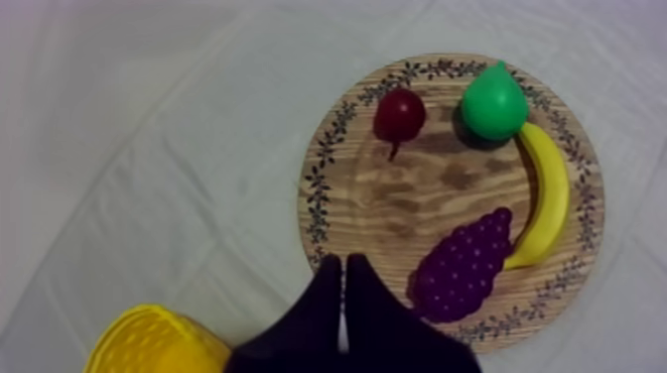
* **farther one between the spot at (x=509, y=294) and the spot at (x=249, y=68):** the spot at (x=249, y=68)
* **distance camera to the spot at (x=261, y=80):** 0.474 m
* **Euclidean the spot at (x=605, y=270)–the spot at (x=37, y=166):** 0.685 m
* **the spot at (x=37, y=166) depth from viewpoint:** 0.389 m
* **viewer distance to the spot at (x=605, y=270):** 0.322 m
